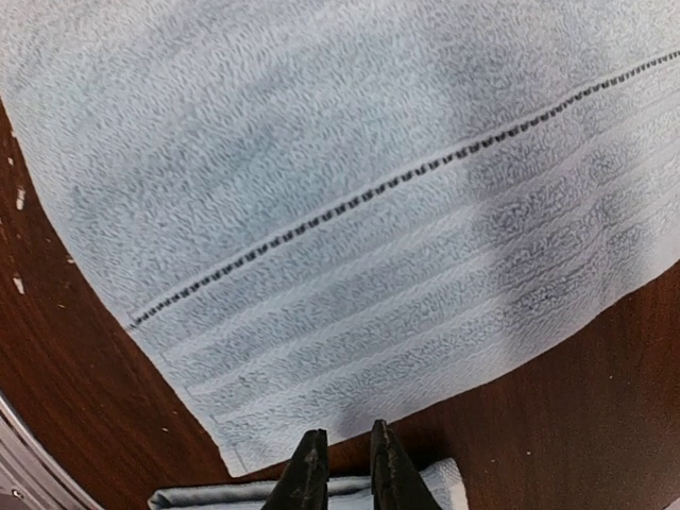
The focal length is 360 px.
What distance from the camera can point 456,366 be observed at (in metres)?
0.11

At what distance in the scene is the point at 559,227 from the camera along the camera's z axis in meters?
0.10

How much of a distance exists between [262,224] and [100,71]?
0.07 meters

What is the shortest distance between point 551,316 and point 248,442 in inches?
4.52

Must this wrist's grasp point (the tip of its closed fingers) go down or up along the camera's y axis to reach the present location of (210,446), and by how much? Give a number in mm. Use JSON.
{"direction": "down", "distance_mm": 19}

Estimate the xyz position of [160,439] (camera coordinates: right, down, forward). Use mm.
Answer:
(-72, 73, 116)

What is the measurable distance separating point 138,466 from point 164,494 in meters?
0.02

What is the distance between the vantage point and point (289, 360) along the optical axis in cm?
10.5

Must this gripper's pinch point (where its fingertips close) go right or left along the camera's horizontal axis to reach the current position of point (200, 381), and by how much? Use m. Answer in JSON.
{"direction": "left", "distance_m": 0.049}

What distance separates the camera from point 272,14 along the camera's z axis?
2.96 inches

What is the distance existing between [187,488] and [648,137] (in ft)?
0.74

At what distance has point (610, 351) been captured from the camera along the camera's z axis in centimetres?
11.2

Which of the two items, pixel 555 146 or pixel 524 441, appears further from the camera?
pixel 524 441

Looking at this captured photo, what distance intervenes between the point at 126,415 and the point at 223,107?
11.7cm

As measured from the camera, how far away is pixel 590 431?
0.13 meters

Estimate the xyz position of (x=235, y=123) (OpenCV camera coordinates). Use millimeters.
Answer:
(-28, -32, 84)

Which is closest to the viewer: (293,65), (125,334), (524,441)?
(293,65)

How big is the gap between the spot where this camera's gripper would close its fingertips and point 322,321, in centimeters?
3.7

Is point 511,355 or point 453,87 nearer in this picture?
point 453,87

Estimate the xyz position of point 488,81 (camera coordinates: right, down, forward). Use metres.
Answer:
(0.038, -0.045, 0.082)

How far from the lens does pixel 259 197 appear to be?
90mm

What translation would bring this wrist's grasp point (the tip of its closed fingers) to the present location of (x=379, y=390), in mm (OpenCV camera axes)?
(9, -11, 17)

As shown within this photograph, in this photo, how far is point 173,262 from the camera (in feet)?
0.31

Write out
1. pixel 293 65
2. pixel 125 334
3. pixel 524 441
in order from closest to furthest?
pixel 293 65
pixel 125 334
pixel 524 441

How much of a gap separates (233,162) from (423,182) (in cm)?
4.9

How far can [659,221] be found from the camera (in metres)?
0.10
